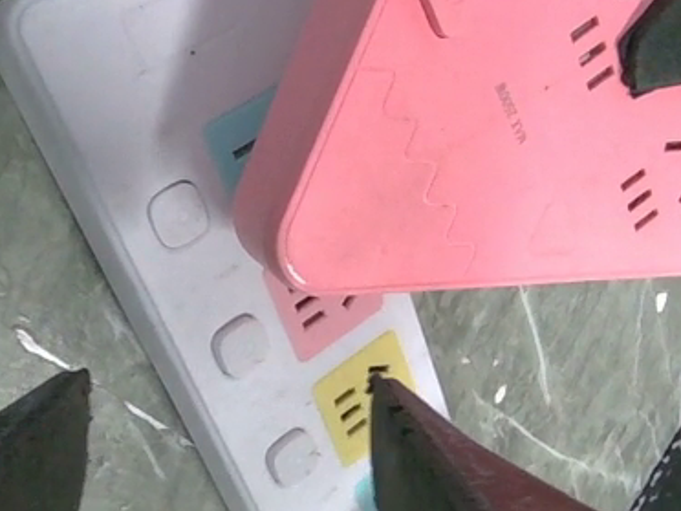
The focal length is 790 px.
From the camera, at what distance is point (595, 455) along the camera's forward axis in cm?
38.4

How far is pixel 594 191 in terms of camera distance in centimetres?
20.0

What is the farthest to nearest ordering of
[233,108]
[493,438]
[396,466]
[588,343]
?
[588,343]
[493,438]
[233,108]
[396,466]

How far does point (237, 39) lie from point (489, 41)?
63 mm

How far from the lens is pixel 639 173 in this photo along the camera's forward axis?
0.204 m

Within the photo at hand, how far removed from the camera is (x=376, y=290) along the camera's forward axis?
0.598 ft

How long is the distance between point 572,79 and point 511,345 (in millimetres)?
165

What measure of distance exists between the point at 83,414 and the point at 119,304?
0.247ft

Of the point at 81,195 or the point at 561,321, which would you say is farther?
the point at 561,321

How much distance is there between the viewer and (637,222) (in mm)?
210

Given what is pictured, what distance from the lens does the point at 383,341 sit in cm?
24.7

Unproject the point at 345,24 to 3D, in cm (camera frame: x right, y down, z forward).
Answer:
(0.0, -4.8, 16.7)

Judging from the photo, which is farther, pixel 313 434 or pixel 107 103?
pixel 313 434

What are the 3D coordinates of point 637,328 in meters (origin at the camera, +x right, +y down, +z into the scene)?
(0.137, 0.035, 0.382)

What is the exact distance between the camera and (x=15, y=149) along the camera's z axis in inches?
7.86

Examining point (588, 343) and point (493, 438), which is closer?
point (493, 438)

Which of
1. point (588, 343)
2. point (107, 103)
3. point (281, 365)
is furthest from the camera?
point (588, 343)

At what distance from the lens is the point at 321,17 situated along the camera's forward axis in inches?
6.90

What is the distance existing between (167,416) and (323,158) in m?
0.115

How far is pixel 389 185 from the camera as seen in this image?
175 mm

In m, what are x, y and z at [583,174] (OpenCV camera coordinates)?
(0.057, -0.019, 0.196)

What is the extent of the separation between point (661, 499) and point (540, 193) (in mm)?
300

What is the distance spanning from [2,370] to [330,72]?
0.121m
